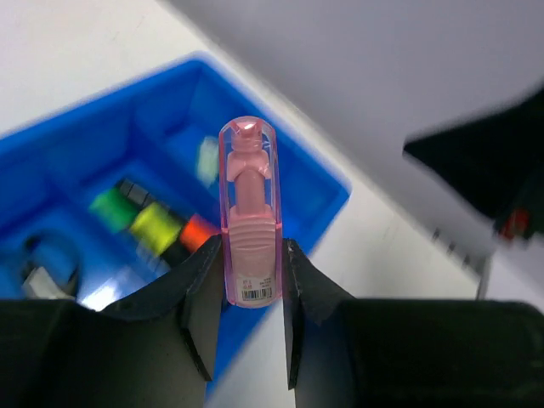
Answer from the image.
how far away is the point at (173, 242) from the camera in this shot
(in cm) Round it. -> About 28 centimeters from the camera.
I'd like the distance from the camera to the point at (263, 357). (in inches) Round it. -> 11 inches from the camera.
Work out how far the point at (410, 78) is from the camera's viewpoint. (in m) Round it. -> The point at (410, 78) sits about 0.41 meters away.
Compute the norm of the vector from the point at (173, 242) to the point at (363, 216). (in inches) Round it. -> Straight line: 10 inches.
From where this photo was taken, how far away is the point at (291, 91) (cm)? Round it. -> Estimated at 50 centimeters.
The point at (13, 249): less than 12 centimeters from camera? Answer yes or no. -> No.
